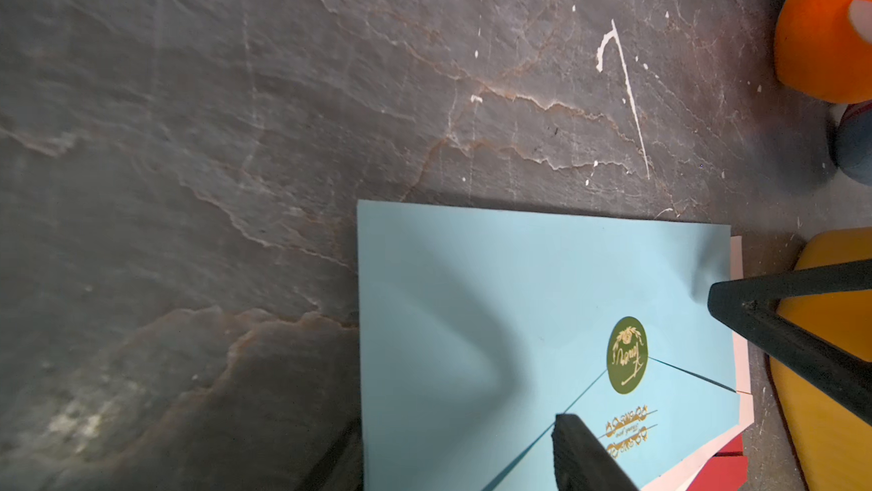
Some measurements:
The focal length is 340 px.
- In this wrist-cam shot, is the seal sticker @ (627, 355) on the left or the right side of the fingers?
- right
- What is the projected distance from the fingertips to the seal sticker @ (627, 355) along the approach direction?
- 5.2 cm
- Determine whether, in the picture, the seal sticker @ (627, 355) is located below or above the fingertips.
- above
